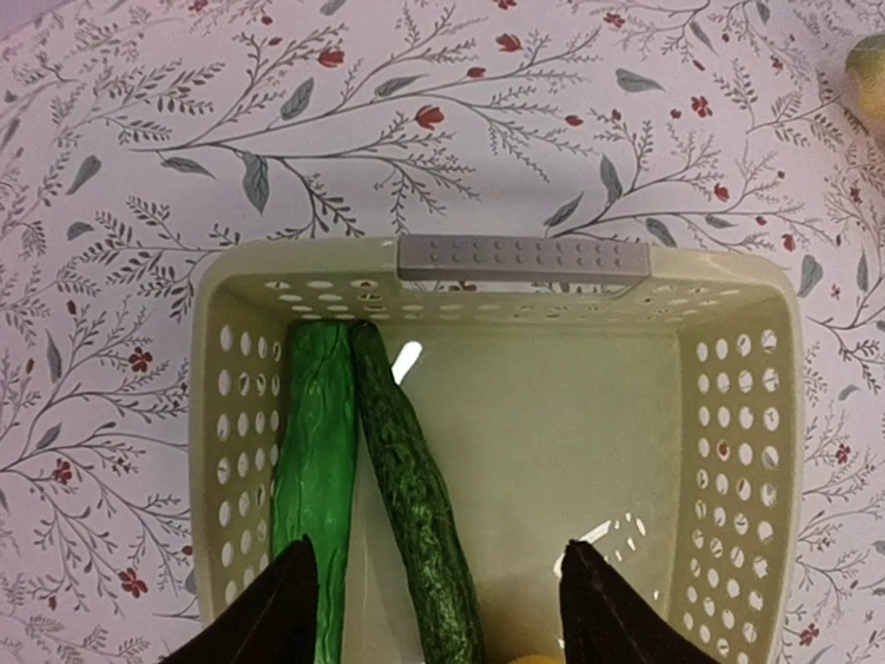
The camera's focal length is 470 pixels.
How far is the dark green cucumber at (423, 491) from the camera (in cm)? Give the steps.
True size: about 2.5 cm
Opposite edges: (385, 502), (444, 486)
Size in the image = sqrt((444 - 385)^2 + (502 - 486)^2) = 61 px
Depth = focal length * true size / size in the image = 470 * 2.5 / 61 = 19.3 cm
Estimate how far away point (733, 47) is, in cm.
25.3
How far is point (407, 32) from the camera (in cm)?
24.7
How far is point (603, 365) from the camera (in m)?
0.215
